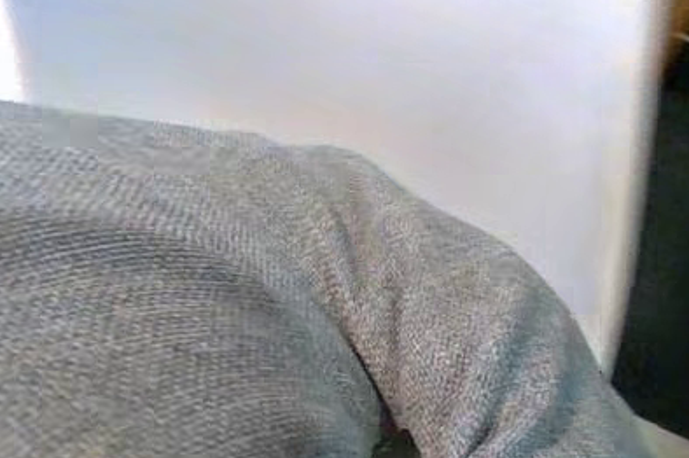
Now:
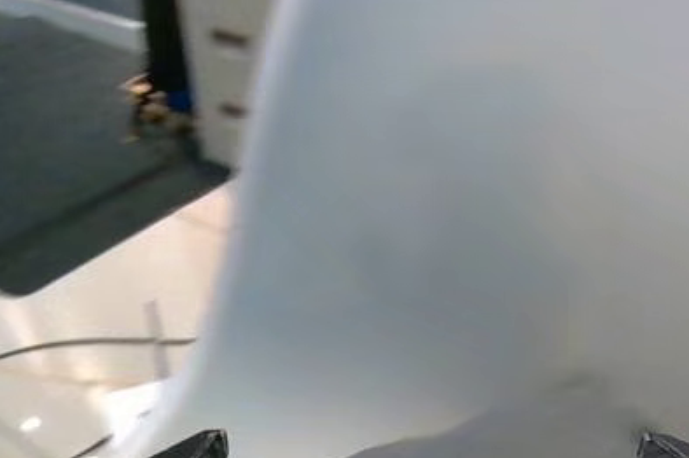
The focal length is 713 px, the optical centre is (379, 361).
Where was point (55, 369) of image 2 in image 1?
out of view
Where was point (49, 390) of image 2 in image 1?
out of view
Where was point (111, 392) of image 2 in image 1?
hidden
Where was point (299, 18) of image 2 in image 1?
out of view
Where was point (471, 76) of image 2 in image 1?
out of view
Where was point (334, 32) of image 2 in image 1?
out of view
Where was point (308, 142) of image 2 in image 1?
out of view
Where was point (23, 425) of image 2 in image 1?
out of view
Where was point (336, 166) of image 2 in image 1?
out of view
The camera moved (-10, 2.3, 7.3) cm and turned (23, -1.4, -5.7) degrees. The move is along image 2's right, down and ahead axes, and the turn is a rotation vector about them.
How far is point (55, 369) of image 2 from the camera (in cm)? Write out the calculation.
In image 1: out of view, so can't triangulate
Depth ≈ 107.6 cm
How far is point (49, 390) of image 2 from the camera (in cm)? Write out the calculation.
In image 1: out of view, so can't triangulate
Depth ≈ 104.3 cm
